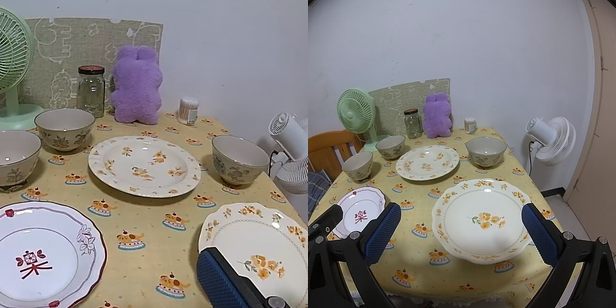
From the camera, how far is the point at (10, 71)?
46.1 cm
Which of the two, the red-rimmed plate @ (32, 259) or the purple plush @ (136, 87), is further from the camera?
The purple plush
depth check: the point at (225, 131) vs the point at (234, 263), which is farther
The point at (225, 131)
Find the distance between the point at (121, 130) and the camera.
63.9 cm
From where this photo was taken, how far away is the point at (162, 28)?
68.8 cm
